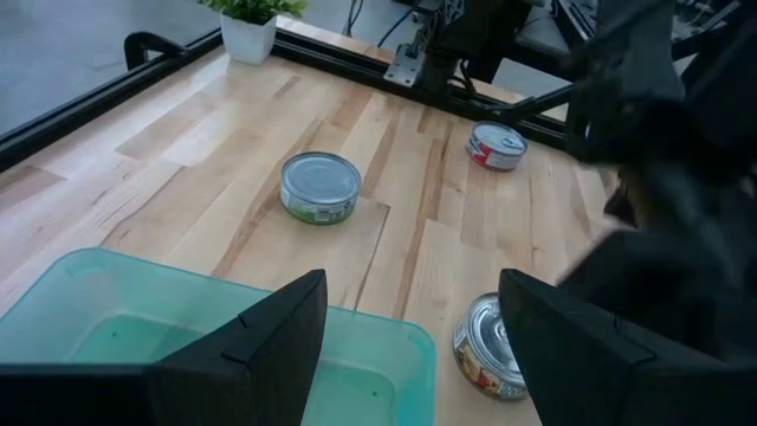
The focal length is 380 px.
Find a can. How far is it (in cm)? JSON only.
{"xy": [319, 175], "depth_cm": 41.2}
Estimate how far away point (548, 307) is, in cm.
8.1
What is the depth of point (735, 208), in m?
0.192
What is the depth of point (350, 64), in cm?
67.2
